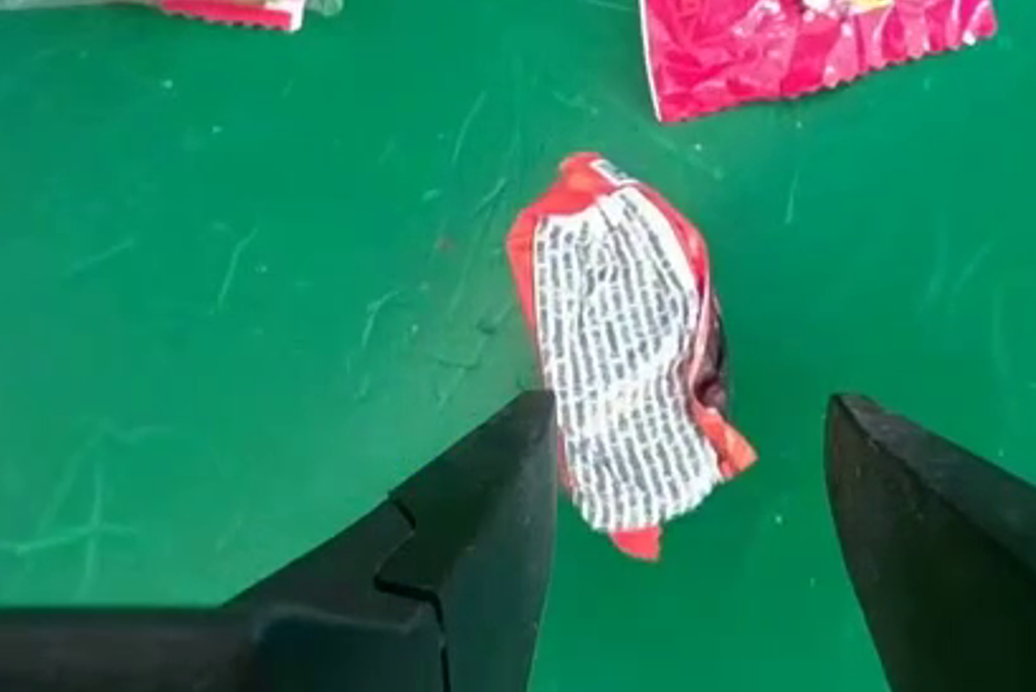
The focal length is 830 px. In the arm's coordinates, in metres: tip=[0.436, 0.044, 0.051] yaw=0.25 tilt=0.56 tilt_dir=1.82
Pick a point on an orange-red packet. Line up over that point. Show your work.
Orange-red packet: at (619, 351)
Spot straight below the gripper: (697, 449)
Error right in the image ≈ -0.012 m
Error up in the image ≈ 0.017 m
Image right, in the arm's axes = (cos(yaw), sin(yaw)) = (cos(0.25), sin(0.25)) = (0.969, 0.247)
Image up, in the arm's axes = (-sin(yaw), cos(yaw)) = (-0.247, 0.969)
Move = error right × image right + error up × image up = -0.012 × (0.969, 0.247) + 0.017 × (-0.247, 0.969) = (-0.016, 0.014) m
Target = tip + move = (0.436, 0.044) + (-0.016, 0.014) = (0.420, 0.058) m
Distance to move = √((-0.016)² + 0.014²) = 0.021 m
Already lined up (within 0.02 m)? 0.021 ≥ 0.02, so no
